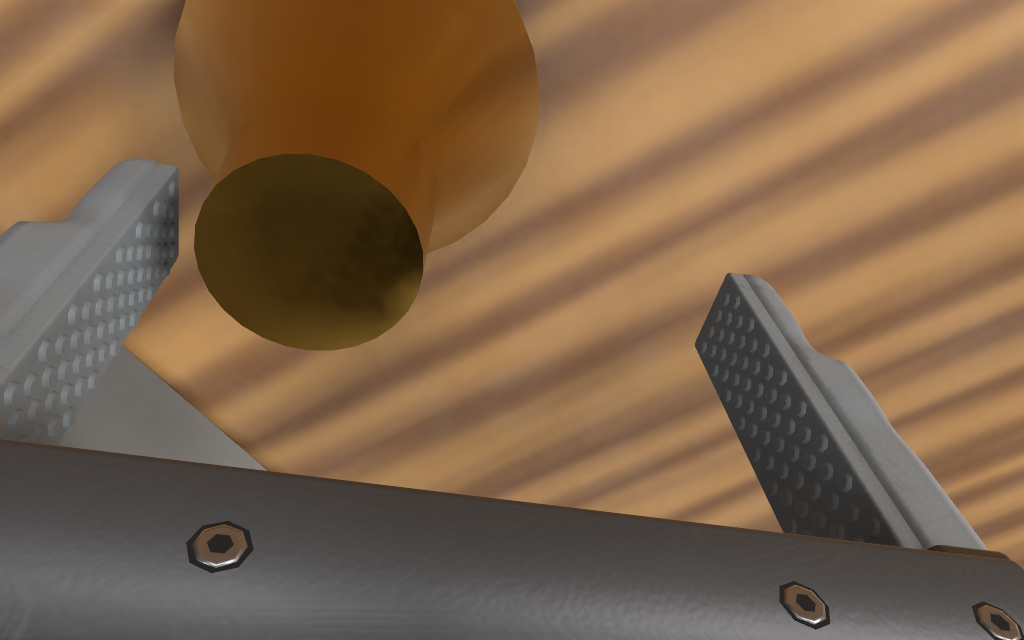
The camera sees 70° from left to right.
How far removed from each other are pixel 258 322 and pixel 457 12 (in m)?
0.080

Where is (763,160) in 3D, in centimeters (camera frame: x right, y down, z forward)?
(8.0, -5.1, 23.2)

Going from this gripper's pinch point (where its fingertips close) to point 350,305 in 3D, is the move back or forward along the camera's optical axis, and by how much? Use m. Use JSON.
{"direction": "back", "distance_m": 0.029}

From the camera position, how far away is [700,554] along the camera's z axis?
2.68 inches

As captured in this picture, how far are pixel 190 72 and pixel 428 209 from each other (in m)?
0.074

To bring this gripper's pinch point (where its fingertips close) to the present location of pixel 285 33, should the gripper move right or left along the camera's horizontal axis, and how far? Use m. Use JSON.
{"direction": "left", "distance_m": 0.033}

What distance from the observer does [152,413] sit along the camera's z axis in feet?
4.415

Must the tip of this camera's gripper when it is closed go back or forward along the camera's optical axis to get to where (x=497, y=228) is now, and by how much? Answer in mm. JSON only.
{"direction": "forward", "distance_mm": 87}

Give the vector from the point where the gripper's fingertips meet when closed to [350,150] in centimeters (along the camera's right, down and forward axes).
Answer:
(-1.5, -1.5, -3.9)

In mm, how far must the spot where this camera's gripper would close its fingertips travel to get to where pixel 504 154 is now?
36

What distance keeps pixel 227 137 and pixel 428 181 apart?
0.041 meters

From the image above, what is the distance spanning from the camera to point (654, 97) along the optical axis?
21.9cm

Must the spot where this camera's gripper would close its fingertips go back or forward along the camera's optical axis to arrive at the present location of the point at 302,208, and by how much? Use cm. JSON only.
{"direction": "back", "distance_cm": 3.9}

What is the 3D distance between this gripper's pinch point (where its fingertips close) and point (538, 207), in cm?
9.0

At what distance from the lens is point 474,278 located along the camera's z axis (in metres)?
0.249

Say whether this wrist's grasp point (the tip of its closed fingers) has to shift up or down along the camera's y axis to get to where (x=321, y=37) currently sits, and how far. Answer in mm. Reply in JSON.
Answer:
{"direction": "up", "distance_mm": 41}

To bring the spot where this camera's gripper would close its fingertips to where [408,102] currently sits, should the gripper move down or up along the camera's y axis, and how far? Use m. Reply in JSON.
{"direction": "up", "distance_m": 0.029}

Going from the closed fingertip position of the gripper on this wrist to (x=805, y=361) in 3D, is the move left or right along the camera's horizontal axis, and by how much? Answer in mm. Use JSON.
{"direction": "right", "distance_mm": 62}

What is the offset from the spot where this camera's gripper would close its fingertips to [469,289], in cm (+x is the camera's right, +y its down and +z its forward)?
(-0.4, 0.1, 10.0)

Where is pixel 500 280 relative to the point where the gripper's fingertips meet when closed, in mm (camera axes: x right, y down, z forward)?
(6, -2, 98)
